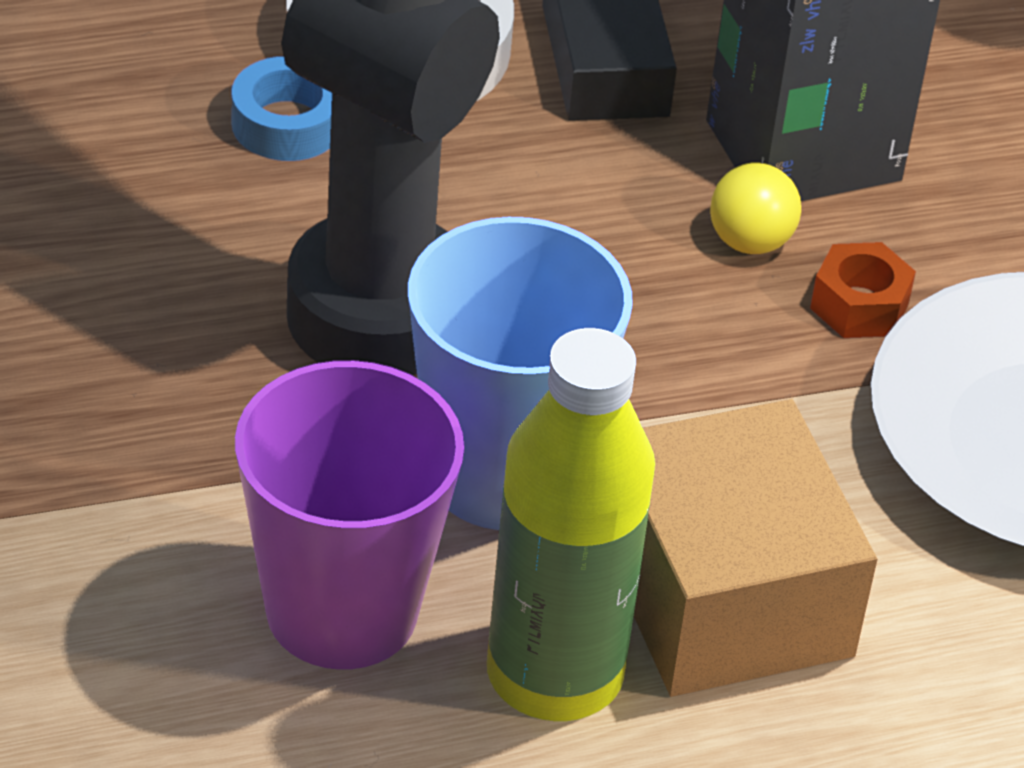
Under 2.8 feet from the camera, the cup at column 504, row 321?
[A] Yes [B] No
B

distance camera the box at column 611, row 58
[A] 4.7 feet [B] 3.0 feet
A

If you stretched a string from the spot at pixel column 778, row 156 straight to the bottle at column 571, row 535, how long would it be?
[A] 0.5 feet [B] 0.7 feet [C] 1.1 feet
C

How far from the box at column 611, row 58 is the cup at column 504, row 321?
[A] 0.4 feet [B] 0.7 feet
B

